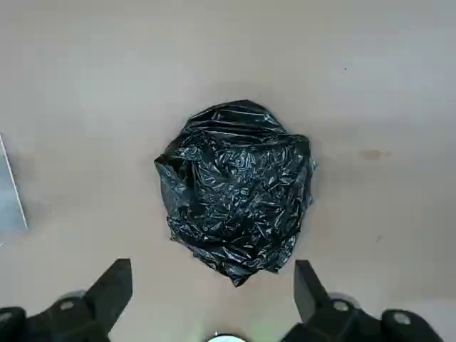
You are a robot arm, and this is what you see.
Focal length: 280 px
The width of the black bag is 33.0 cm.
The black bag sits 60.8 cm from the camera.
